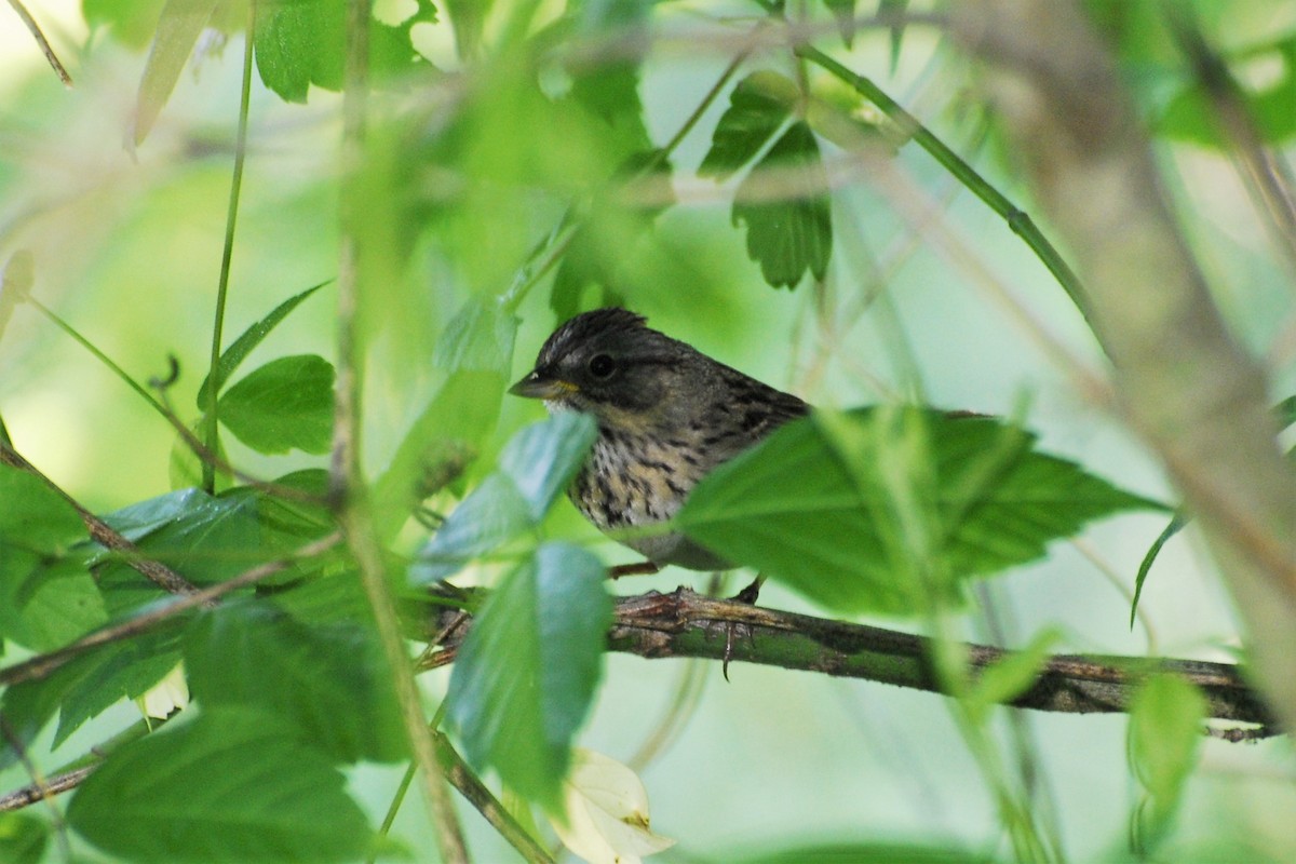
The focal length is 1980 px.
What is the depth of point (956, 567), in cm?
31.3
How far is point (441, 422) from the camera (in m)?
0.312
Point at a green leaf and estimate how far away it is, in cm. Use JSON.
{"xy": [855, 521], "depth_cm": 31.2}
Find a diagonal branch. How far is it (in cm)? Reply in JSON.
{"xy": [892, 653], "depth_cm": 37.6}
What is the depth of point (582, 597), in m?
0.306
